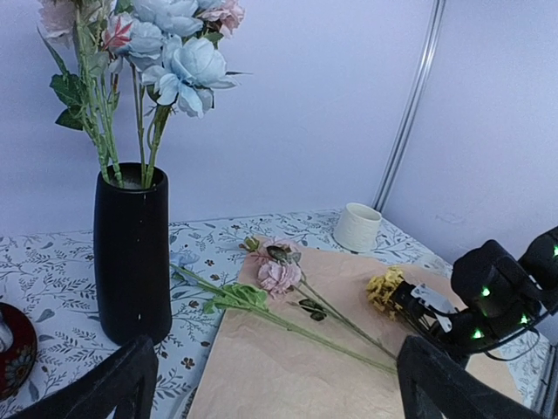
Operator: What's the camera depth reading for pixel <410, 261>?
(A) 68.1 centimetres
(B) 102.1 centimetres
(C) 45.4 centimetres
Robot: A
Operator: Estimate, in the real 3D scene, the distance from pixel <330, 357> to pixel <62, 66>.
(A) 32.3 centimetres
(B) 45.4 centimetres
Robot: B
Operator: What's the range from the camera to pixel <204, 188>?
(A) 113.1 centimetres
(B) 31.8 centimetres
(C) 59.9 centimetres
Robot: C
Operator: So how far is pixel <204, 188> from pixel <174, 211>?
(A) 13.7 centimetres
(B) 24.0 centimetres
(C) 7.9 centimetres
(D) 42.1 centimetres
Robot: C
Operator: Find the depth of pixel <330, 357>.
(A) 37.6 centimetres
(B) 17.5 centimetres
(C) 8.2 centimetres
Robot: A
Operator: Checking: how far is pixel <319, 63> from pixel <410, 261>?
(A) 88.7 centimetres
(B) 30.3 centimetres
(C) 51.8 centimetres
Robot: C
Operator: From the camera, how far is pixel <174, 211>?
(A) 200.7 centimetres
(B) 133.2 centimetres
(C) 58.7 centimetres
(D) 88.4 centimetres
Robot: C
